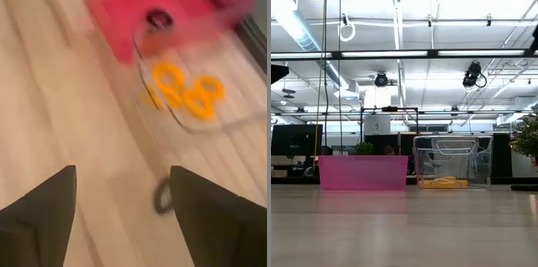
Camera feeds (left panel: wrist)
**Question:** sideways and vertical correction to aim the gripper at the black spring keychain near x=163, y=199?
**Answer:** 3.0 in right and 5.9 in down

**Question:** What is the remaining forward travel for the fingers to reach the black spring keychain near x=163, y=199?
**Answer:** 7.6 in

